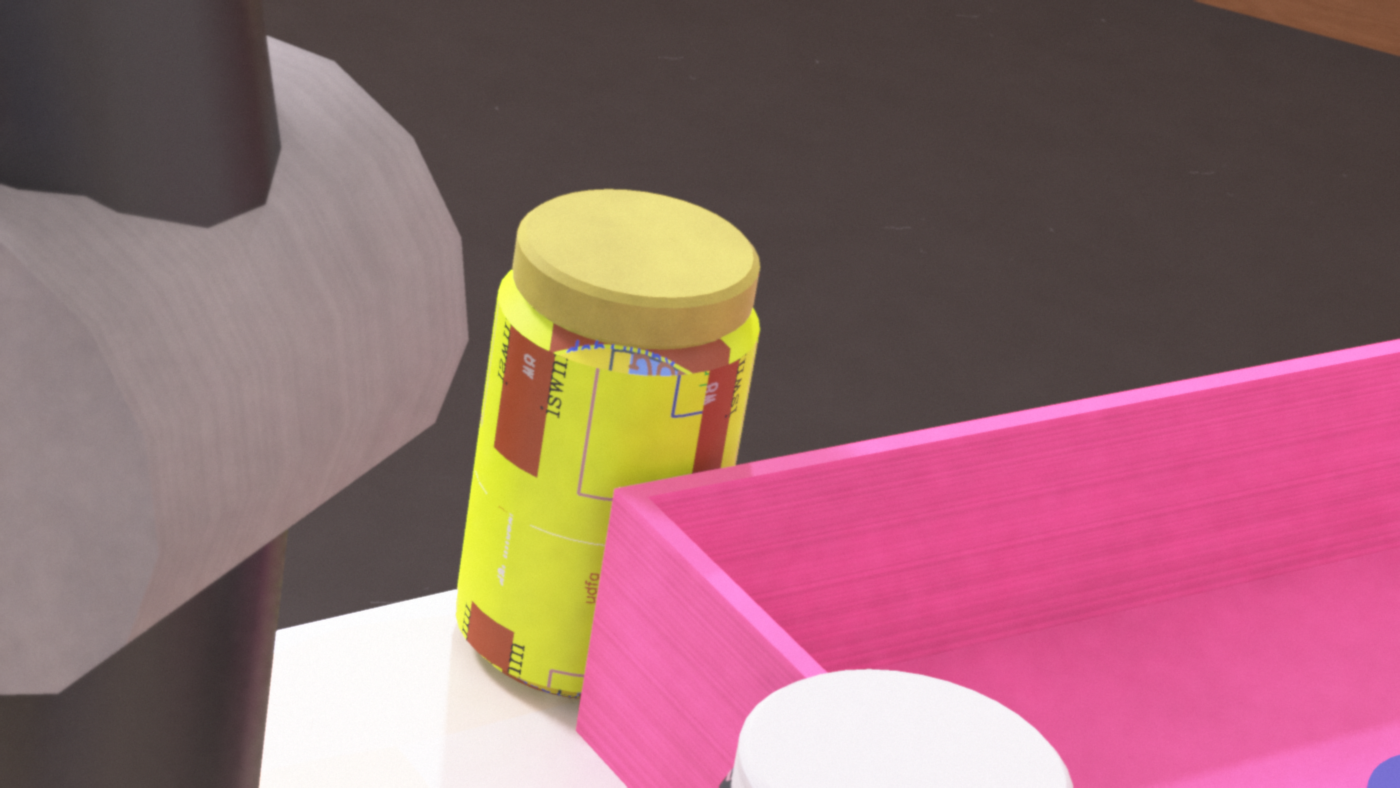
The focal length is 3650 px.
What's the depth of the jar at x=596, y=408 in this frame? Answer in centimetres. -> 93 centimetres
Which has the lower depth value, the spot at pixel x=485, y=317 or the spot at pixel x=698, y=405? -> the spot at pixel x=698, y=405
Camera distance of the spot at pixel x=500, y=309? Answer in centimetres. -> 94 centimetres
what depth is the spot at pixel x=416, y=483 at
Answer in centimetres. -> 253 centimetres
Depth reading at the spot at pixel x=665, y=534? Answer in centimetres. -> 91 centimetres
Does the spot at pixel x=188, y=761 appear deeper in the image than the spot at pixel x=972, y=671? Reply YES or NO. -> NO
